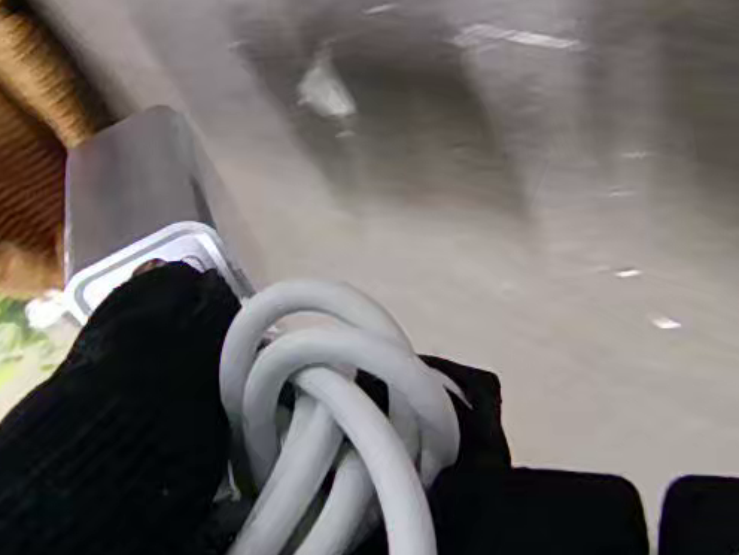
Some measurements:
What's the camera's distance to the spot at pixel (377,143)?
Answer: 0.168 m.
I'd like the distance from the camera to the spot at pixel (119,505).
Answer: 0.067 m.
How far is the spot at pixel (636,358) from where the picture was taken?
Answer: 0.170 m.
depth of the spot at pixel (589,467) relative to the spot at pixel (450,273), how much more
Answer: 0.041 m.
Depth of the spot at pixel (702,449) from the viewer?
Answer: 0.183 m.
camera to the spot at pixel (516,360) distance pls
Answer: 0.207 m.
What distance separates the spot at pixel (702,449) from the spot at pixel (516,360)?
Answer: 0.047 m.
